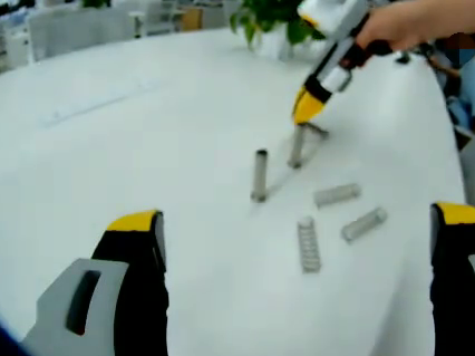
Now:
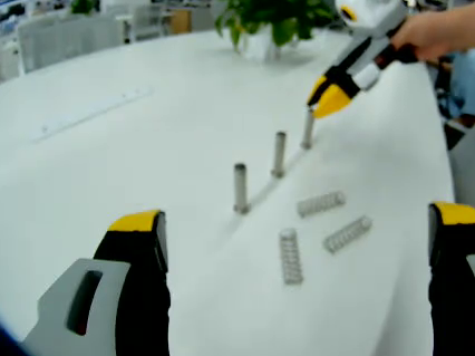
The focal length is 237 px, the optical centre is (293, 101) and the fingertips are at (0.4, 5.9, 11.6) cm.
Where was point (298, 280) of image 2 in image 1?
[315, 267]
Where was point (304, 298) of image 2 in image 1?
[321, 286]
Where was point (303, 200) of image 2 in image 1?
[320, 190]
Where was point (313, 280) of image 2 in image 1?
[330, 269]
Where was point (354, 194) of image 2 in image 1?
[368, 187]
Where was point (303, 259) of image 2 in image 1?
[321, 247]
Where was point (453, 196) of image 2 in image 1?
[463, 195]
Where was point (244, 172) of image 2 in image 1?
[265, 158]
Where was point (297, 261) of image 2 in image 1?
[315, 249]
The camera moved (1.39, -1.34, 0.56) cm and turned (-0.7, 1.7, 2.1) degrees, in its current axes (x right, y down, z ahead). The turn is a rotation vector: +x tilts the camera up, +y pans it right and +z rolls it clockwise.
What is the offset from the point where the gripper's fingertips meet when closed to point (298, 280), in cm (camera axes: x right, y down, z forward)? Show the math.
Match in image 1: (315, 267)
Lens distortion: too large to triangulate
Estimated depth ≈ 15.2 cm
Right of the camera ≈ 0.4 cm
Down from the camera ≈ 14.5 cm
Offset = (right, down, depth) - fingertips = (0.4, 14.5, 15.2) - (0.4, 5.9, 11.6) = (0.0, 8.6, 3.6) cm
Between the fingers? no
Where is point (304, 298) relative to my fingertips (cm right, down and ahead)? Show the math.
Match in image 1: (321, 286)
Lens distortion: too large to triangulate
Estimated depth ≈ 13.7 cm
Right of the camera ≈ 0.9 cm
Down from the camera ≈ 15.4 cm
Offset = (right, down, depth) - fingertips = (0.9, 15.4, 13.7) - (0.4, 5.9, 11.6) = (0.5, 9.5, 2.1) cm
Between the fingers? no
